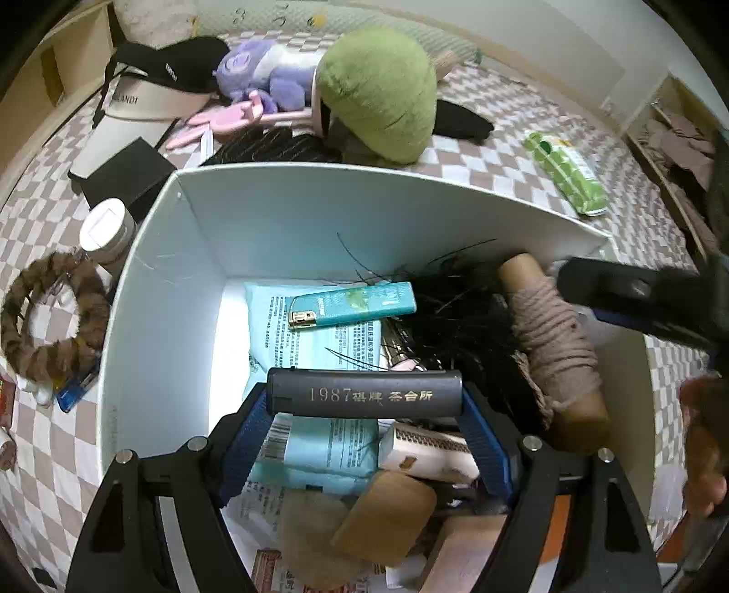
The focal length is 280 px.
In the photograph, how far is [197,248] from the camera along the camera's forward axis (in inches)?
5.91

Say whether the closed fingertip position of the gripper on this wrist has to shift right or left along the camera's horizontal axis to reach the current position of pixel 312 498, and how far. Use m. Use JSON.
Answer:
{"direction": "left", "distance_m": 0.028}

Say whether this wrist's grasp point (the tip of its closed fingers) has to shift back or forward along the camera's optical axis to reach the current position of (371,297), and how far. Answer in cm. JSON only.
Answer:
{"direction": "forward", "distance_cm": 4.7}

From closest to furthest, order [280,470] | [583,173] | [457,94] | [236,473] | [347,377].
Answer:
1. [236,473]
2. [347,377]
3. [280,470]
4. [583,173]
5. [457,94]

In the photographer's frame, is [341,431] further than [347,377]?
Yes

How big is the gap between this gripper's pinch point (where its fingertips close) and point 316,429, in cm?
4.2

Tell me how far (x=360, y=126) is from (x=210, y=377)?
256 mm

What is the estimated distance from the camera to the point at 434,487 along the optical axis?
132mm

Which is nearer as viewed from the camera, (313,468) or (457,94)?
(313,468)

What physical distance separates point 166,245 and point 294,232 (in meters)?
0.08

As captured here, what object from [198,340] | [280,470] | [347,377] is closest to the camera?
[347,377]

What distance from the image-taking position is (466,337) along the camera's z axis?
0.557 feet

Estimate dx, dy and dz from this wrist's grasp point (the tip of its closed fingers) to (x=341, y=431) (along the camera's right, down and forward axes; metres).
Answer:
(-0.011, 0.031, 0.015)

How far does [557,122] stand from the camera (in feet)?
1.68

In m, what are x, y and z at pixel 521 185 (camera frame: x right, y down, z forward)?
(0.234, -0.187, 0.334)

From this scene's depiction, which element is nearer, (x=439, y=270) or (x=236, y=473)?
(x=236, y=473)

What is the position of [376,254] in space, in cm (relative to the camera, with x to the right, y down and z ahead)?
(1.0, -3.9, 18.8)

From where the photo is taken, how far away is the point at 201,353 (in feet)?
0.55

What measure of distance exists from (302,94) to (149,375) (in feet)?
1.20

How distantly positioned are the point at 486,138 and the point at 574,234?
0.31 m

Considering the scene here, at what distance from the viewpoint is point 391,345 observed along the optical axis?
19.9cm

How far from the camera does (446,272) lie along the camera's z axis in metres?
0.20

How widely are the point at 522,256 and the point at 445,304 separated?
0.230 feet

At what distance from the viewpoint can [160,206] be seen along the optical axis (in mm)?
102

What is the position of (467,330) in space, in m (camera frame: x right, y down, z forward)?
(0.068, 0.012, 0.172)

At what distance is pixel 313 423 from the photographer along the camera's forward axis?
0.15 m

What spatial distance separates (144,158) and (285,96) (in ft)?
0.66
